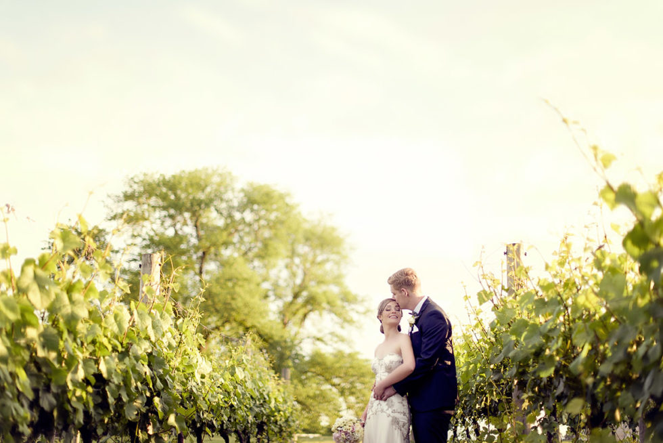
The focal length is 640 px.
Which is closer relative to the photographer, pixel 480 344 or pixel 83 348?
pixel 83 348

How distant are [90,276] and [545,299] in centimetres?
223

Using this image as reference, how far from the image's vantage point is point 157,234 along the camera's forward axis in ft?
68.0

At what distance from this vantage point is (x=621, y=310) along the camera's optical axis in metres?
2.25

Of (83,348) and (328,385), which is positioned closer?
(83,348)

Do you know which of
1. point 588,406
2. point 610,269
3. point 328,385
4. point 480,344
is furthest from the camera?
point 328,385

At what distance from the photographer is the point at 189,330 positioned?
4.93 meters

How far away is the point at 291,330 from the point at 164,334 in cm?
1774

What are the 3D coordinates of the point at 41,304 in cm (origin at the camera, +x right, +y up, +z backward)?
(-116, -33, -256)

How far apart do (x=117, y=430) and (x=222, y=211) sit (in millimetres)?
18443

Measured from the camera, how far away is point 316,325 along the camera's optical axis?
21.8m

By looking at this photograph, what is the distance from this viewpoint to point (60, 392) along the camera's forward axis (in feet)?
9.46

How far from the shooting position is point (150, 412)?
387 centimetres

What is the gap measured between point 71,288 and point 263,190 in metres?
19.4

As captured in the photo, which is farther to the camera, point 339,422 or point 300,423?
point 300,423

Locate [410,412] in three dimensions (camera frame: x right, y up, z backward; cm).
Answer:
(54, -132, -443)

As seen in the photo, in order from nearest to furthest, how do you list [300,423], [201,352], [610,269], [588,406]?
[610,269], [588,406], [201,352], [300,423]

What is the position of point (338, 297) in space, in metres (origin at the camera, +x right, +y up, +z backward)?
(0.25, -2.63, -22.33)

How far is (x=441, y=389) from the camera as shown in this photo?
13.7 ft

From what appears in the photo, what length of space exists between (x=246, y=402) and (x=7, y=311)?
5746 mm

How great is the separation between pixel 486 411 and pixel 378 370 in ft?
4.21

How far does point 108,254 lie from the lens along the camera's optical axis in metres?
3.17

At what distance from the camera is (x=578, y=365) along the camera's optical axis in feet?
8.04
